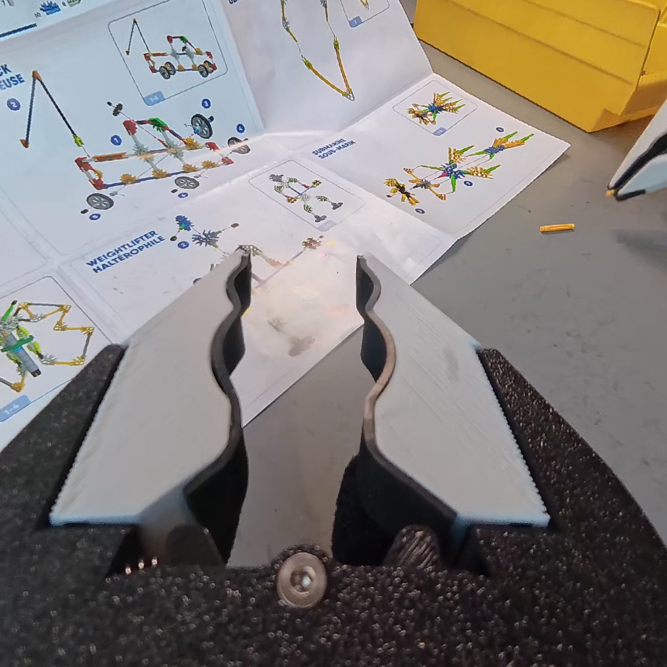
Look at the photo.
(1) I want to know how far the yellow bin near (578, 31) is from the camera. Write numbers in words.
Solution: fourteen inches
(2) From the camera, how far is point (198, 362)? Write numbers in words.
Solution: four inches
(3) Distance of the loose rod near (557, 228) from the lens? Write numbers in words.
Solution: twelve inches
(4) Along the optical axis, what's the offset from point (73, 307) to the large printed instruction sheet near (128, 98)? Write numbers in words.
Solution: two inches
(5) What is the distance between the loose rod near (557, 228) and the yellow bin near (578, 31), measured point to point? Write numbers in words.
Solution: eight inches
